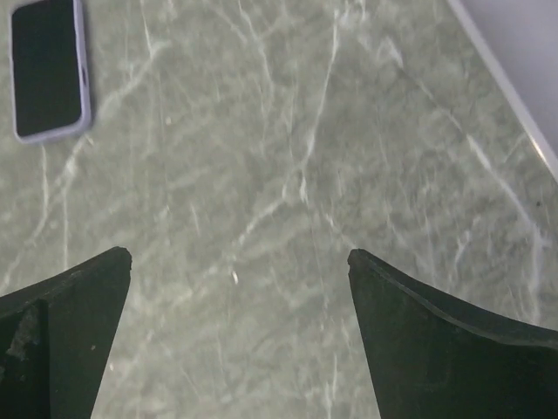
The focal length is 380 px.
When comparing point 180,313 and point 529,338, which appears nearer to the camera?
point 529,338

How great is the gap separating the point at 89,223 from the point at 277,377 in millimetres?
210

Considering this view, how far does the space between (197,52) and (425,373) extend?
33.8cm

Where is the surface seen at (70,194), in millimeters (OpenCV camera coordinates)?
(-193, -14, 335)

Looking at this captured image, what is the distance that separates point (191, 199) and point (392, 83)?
0.657 feet

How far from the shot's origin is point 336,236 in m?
0.313

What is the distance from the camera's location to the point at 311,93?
1.096ft

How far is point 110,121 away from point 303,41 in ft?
0.635

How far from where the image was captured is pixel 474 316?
8.6cm

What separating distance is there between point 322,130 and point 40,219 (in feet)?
0.882

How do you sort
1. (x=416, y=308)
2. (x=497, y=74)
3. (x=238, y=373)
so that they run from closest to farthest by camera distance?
(x=416, y=308), (x=238, y=373), (x=497, y=74)

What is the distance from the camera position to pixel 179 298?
1.029 ft

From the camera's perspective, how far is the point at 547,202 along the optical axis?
0.308 meters

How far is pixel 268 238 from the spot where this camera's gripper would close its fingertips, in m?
0.169

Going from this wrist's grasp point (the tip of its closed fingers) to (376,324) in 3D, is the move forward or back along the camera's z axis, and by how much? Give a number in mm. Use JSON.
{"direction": "back", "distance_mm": 32}

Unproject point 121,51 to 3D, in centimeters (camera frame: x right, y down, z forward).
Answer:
(-15.3, -15.3, 35.4)

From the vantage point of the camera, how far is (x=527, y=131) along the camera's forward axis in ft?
1.041

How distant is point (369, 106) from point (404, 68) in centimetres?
4.6

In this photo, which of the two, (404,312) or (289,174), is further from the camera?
(289,174)

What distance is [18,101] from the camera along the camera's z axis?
342 mm

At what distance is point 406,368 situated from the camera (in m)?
0.094

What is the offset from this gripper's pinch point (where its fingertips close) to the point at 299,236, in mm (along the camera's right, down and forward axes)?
(33, 5, 167)

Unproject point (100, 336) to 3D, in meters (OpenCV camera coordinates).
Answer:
(-0.058, 0.041, 0.119)

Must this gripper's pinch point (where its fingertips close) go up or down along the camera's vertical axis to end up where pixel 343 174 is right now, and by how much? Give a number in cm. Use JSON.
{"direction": "up", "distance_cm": 4.8}

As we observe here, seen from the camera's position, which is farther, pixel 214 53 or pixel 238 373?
pixel 214 53

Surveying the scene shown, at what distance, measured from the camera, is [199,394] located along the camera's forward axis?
0.300 m

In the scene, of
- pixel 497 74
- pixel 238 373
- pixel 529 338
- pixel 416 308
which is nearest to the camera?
pixel 529 338
